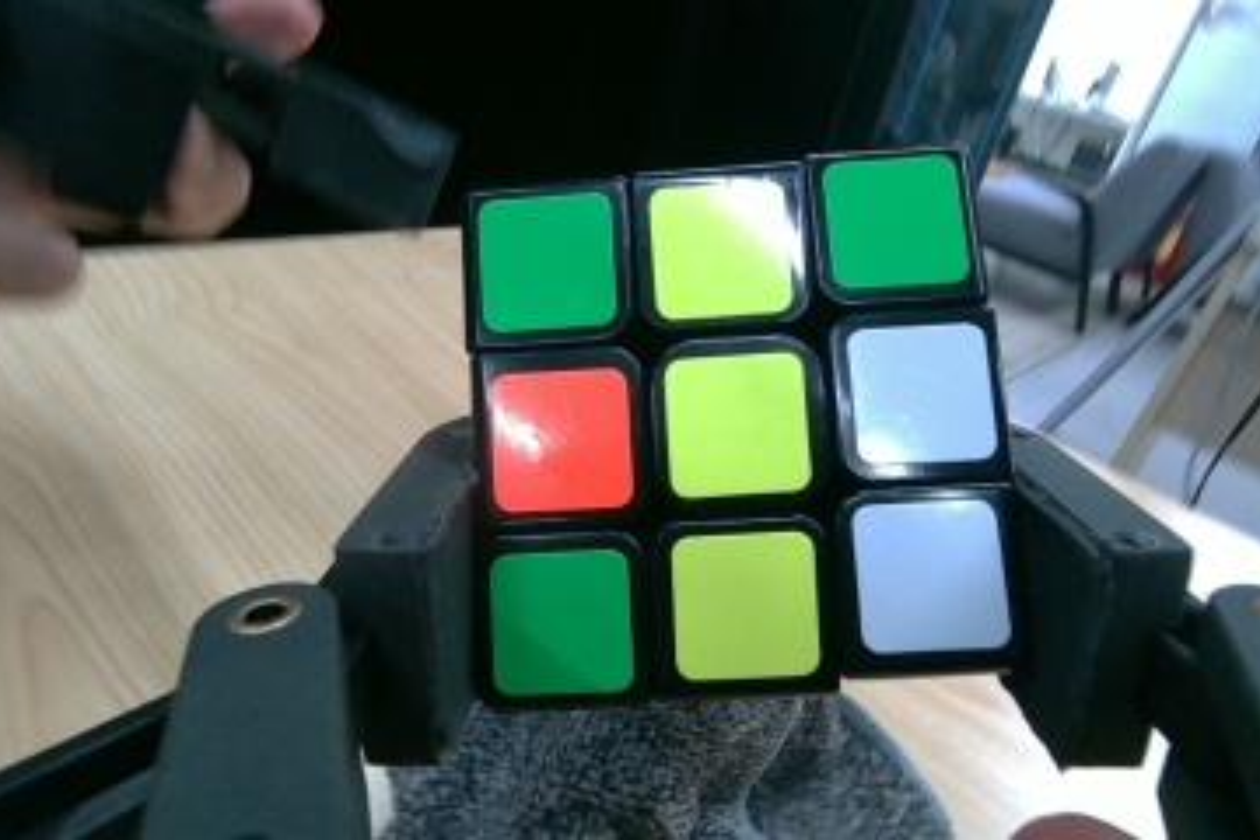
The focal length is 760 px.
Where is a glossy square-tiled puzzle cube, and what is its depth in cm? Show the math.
Location: (736, 428)
Opposite edges: (479, 441), (1003, 413)
Size in pixels = sqrt((1003 - 479)^2 + (441 - 413)^2) = 525 px
True size: about 5.8 cm
Depth = focal length * true size / size in pixels = 760 * 5.8 / 525 = 8.4 cm
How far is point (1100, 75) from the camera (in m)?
3.693
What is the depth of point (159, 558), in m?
0.243
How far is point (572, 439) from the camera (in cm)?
8.4
